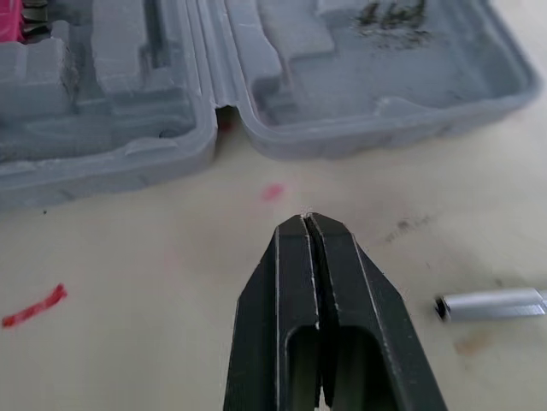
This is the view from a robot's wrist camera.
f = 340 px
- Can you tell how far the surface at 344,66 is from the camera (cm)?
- About 14.1 centimetres
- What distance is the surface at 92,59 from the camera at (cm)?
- About 13.3 centimetres
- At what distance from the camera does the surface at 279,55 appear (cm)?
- About 13.9 centimetres
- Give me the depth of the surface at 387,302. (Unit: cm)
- About 6.3 centimetres
